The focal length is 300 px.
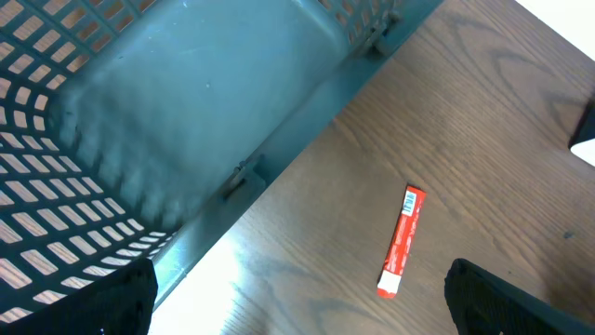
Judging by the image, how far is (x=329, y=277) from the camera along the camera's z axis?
41.7 cm

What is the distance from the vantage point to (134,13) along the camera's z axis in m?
0.398

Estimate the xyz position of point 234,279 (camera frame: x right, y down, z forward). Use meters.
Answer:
(-0.087, 0.150, 0.405)

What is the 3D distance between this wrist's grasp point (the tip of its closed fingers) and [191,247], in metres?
0.066

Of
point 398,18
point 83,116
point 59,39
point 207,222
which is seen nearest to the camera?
point 207,222

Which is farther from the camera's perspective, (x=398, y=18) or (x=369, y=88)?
(x=369, y=88)

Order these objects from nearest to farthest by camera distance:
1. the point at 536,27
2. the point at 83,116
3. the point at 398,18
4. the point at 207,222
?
the point at 207,222, the point at 398,18, the point at 83,116, the point at 536,27

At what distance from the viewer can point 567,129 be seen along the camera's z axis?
1.543ft

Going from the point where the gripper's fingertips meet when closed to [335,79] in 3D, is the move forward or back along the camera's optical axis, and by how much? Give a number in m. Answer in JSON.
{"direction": "forward", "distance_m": 0.062}

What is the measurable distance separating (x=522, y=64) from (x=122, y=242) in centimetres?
61.5

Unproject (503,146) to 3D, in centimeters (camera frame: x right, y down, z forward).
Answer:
(31.2, -3.3, 45.8)

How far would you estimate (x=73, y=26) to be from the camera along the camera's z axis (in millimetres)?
344

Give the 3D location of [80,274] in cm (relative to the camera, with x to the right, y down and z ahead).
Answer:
(-18.1, 8.8, 24.7)

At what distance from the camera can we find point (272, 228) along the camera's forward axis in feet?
1.362

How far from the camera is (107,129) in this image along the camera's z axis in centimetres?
39.9

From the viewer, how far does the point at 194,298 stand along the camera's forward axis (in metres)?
0.399

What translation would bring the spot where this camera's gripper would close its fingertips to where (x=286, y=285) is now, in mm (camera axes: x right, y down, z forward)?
(-17, 126, 316)

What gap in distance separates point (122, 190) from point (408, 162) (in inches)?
15.64

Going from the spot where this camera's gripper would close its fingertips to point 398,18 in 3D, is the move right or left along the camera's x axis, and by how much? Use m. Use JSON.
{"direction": "right", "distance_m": 0.054}

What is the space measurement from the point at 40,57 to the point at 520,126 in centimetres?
65.3

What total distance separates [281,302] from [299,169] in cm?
18.3

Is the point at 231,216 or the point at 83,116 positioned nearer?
the point at 231,216

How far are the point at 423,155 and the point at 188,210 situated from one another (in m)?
0.342

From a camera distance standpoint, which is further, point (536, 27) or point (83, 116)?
point (536, 27)

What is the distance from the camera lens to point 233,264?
0.407 meters

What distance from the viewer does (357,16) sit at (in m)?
0.411

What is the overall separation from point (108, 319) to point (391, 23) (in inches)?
6.88
